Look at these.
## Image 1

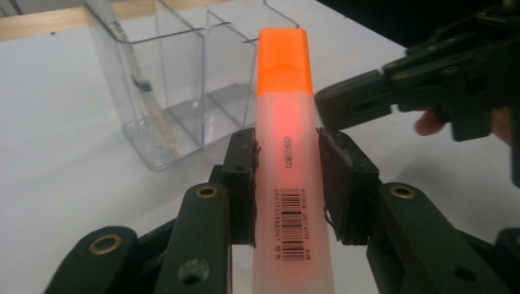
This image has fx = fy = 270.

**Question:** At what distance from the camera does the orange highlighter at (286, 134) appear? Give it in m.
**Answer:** 0.088

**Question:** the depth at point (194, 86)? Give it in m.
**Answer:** 0.162

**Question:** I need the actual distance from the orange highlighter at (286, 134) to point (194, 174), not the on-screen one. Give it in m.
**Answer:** 0.129

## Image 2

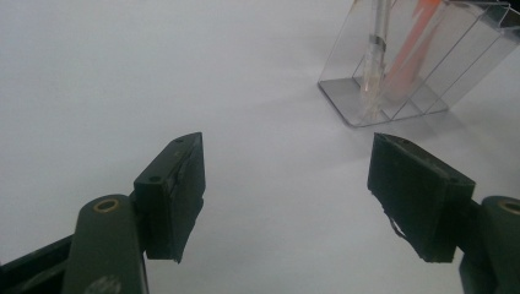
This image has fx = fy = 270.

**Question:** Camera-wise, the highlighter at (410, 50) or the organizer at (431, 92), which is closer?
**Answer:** highlighter

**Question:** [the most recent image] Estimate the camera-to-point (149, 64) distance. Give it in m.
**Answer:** 0.213

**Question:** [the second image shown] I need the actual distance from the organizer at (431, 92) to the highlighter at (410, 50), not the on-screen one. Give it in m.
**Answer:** 0.061

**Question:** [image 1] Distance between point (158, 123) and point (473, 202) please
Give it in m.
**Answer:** 0.258

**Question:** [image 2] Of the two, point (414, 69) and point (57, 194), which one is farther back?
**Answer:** point (414, 69)

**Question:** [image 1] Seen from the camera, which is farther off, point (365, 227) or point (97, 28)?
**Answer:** point (97, 28)

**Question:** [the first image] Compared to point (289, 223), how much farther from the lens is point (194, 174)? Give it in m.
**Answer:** 0.123

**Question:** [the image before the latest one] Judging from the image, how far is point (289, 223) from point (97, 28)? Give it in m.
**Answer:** 0.141

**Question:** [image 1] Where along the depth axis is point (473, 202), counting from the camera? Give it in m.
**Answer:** 0.223

